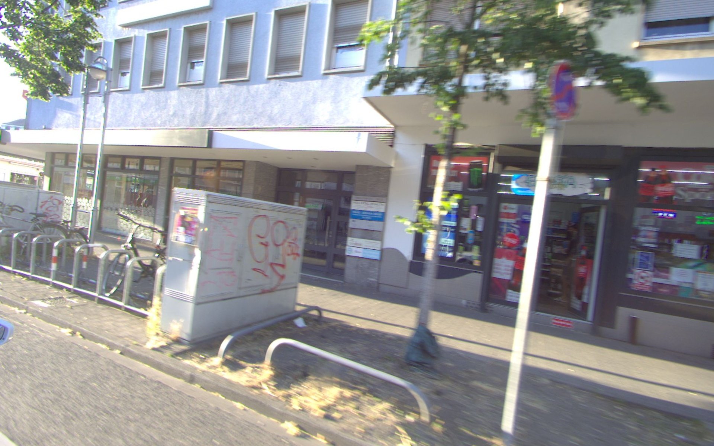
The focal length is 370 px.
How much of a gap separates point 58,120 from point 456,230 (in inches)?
635

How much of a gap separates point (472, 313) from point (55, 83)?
35.6 feet

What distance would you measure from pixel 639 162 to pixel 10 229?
11612mm

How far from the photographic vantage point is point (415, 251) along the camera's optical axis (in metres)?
8.02

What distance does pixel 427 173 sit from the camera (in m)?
8.00

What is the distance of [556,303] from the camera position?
8667 mm

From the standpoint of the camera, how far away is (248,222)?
15.2ft

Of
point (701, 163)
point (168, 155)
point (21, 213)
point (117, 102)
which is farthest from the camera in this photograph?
point (117, 102)

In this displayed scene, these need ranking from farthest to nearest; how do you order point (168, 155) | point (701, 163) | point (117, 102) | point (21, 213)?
1. point (117, 102)
2. point (168, 155)
3. point (21, 213)
4. point (701, 163)

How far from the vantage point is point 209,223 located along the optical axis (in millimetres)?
4053

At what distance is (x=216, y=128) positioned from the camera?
10701 mm

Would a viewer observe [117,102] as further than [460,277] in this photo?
Yes

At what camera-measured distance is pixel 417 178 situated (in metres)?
8.07

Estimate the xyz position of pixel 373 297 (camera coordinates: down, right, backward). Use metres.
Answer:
(1.32, 0.30, -7.72)

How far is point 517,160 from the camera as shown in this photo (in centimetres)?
688

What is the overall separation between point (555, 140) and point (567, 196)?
4.70 m

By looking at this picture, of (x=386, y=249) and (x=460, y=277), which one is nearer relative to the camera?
(x=460, y=277)

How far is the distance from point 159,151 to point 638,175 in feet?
36.5

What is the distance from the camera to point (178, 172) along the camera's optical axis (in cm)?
1192

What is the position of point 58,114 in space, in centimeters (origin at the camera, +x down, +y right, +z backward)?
(-452, -1189, -1457)

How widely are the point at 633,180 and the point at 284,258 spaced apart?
19.9 feet

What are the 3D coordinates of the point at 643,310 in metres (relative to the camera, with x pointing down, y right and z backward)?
(1.27, 4.86, -6.26)

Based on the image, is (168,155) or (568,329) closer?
(568,329)
